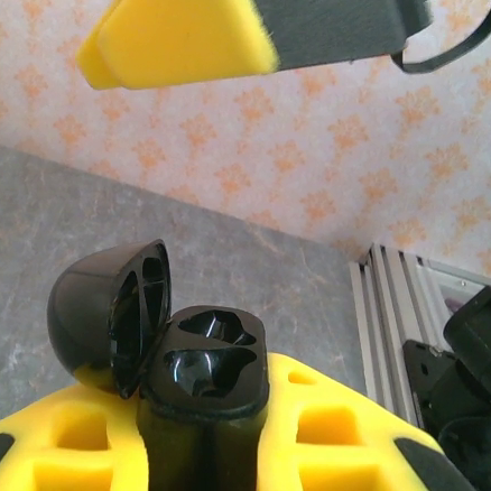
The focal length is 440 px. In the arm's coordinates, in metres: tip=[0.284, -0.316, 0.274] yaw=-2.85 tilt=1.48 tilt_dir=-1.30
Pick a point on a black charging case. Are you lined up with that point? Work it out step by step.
Black charging case: at (203, 370)
Spot straight below the gripper: (200, 386)
Error right in the picture ≈ -0.002 m
Error up in the picture ≈ -0.007 m (measured parallel to the ground, though from here the point appears above the landing spot)
Picture right, in the arm's axes = (cos(yaw), sin(yaw)) = (cos(-2.85), sin(-2.85)) = (-0.958, -0.287)
Picture up, in the arm's axes = (-sin(yaw), cos(yaw)) = (0.287, -0.958)
Move = error right × picture right + error up × picture up = -0.002 × (-0.958, -0.287) + (-0.007) × (0.287, -0.958) = (0.000, 0.007) m
Goal = tip + move = (0.284, -0.316) + (0.000, 0.007) = (0.284, -0.309) m
Length of the move = √(0.000² + 0.007²) = 0.007 m
Lined up (within 0.02 m)? 0.007 < 0.02, so yes
